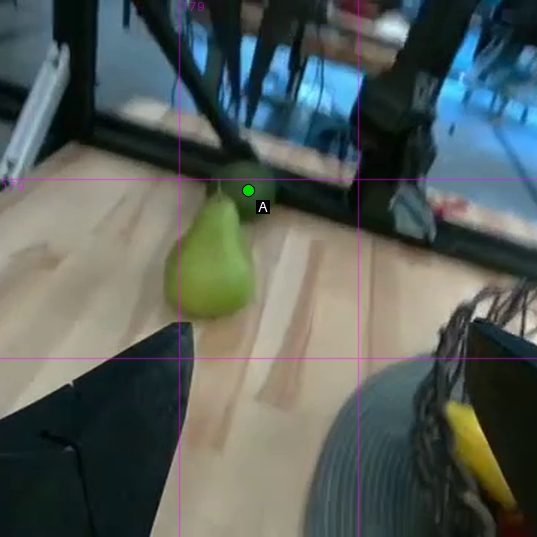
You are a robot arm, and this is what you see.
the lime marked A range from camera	50 centimeters
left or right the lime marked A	left
